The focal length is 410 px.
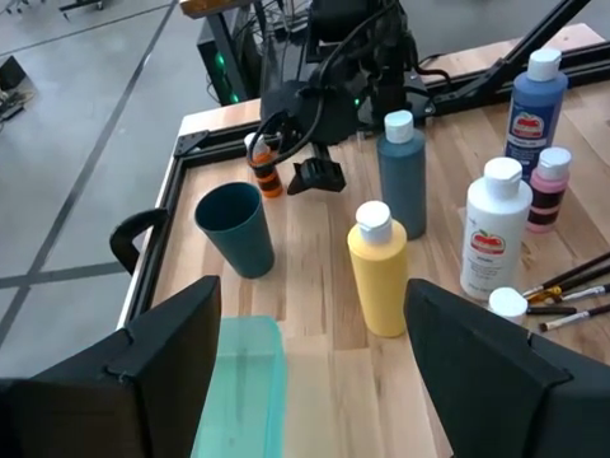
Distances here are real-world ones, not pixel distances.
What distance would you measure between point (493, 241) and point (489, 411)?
0.32 m

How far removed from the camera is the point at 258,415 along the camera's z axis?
1.339ft

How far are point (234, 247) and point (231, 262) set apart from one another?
0.132ft

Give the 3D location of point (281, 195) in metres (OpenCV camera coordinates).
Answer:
(-0.037, -0.051, 0.628)

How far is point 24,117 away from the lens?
3283 mm

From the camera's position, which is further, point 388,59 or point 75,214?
point 75,214

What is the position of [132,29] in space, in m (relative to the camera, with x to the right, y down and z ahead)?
(-1.817, -2.095, 4.216)

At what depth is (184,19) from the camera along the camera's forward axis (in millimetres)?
3997

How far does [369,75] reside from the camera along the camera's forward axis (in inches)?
18.58

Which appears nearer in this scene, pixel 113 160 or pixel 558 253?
pixel 558 253

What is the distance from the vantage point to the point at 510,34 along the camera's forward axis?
2417mm

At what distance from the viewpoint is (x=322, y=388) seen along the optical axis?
0.41 metres

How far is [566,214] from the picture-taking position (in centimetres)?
49.4

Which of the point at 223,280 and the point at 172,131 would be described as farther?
the point at 172,131

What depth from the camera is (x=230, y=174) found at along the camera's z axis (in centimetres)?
68.9

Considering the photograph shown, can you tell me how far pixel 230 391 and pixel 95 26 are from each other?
5245mm

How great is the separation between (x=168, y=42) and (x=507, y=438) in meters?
4.20
